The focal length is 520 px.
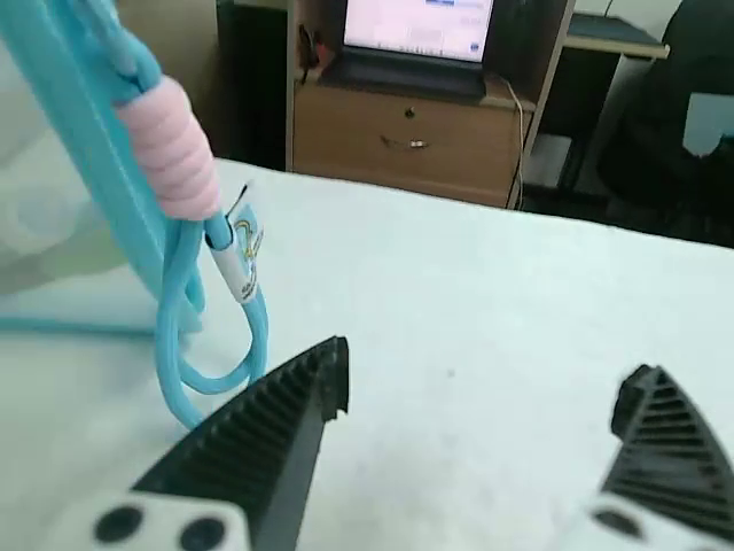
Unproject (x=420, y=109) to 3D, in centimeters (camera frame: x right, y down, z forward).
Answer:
(13.1, -35.1, 114.3)

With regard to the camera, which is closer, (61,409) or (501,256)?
(61,409)

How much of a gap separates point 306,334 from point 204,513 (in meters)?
0.176

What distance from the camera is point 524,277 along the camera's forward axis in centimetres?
30.4

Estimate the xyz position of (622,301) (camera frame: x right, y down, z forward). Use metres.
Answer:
(0.145, 0.018, 0.290)

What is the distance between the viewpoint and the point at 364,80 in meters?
1.138

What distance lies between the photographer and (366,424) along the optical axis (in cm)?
20.8

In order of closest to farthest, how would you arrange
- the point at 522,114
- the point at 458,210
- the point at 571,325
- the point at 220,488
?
1. the point at 220,488
2. the point at 571,325
3. the point at 458,210
4. the point at 522,114

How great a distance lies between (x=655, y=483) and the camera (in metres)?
0.085

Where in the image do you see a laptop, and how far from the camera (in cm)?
[420, 35], 127.1 cm

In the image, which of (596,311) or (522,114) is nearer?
(596,311)

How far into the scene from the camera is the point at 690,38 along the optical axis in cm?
134.4

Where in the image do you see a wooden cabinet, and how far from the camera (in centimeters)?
[403, 138], 118.4 centimeters

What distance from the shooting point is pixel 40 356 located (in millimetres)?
226

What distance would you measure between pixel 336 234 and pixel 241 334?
0.107 m

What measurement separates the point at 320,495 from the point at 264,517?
0.115 meters

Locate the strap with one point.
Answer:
[169, 333]

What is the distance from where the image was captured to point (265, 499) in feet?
0.259

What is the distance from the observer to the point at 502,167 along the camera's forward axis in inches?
47.02

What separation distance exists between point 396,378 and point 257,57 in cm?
146.2
